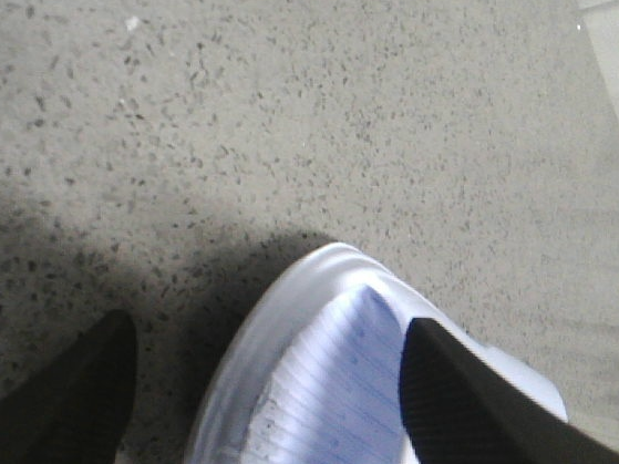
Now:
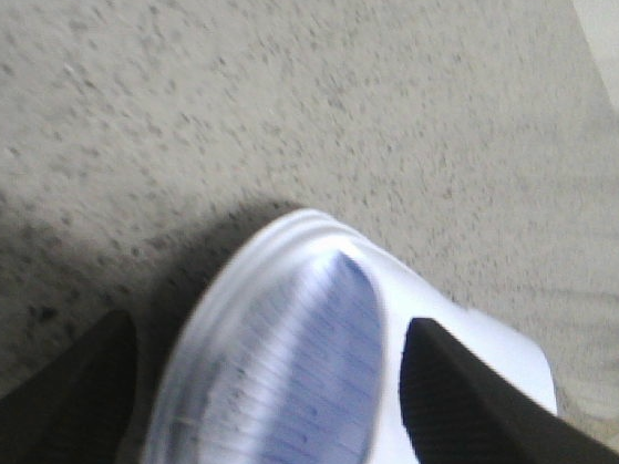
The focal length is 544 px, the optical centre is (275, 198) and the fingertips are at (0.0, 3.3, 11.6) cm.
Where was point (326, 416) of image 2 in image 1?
[345, 447]
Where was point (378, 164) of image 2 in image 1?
[400, 196]
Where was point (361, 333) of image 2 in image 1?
[382, 366]
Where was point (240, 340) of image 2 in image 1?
[275, 372]
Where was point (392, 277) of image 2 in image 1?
[413, 309]
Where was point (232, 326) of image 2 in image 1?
[268, 358]
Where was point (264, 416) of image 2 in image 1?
[291, 446]
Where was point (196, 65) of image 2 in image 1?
[236, 99]
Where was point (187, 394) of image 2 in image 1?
[228, 426]
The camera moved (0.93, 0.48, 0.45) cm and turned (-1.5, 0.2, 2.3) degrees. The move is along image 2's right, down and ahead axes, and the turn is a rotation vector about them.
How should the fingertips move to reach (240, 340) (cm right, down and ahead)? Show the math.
In image 1: (275, 372)
Lens distortion: small
Corrected for the turn = (275, 372) rotated by (1.5, -0.2, -2.3) degrees = (280, 356)
Parallax in x = 280 − 240 = 40 px
Pixels from centre = 280 − 275 = 5 px
Depth = (focal length × move right − pixels from centre × move ahead) ÷ parallax = (544 × 0.93 − 5 × 0.45) ÷ 40 = (505.92 − 2.25) ÷ 40 = 503.67 ÷ 40 = 12.6 cm
Right of the camera = (x − centre x) × depth ÷ focal length = (240 − 275) × 12.6 ÷ 544 = -0.8 cm
Down from the camera = (y − centre y) × depth ÷ focal length = (340 − 198) × 12.6 ÷ 544 = 3.3 cm
Offset = (right, down, depth) − fingertips = (-0.8, 3.3, 12.6) − (0.0, 3.3, 11.6) = (-0.8, 0.0, 1.0) cm
If I closed now, would that point be between the fingertips? maybe
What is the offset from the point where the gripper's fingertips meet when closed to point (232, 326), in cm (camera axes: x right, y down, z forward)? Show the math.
In image 1: (268, 358)
Lens distortion: small
Corrected for the turn = (268, 358) rotated by (1.5, -0.2, -2.3) degrees = (272, 343)
Parallax in x = 272 − 232 = 40 px
Pixels from centre = 272 − 275 = -3 px
Depth = (focal length × move right − pixels from centre × move ahead) ÷ parallax = (544 × 0.93 − (-3) × 0.45) ÷ 40 = (505.92 − (-1.35)) ÷ 40 = 507.27 ÷ 40 = 12.7 cm
Right of the camera = (x − centre x) × depth ÷ focal length = (232 − 275) × 12.7 ÷ 544 = -1.0 cm
Down from the camera = (y − centre y) × depth ÷ focal length = (326 − 198) × 12.7 ÷ 544 = 3.0 cm
Offset = (right, down, depth) − fingertips = (-1.0, 3.0, 12.7) − (0.0, 3.3, 11.6) = (-1.0, -0.3, 1.1) cm
If I closed now, would that point be between the fingertips? maybe
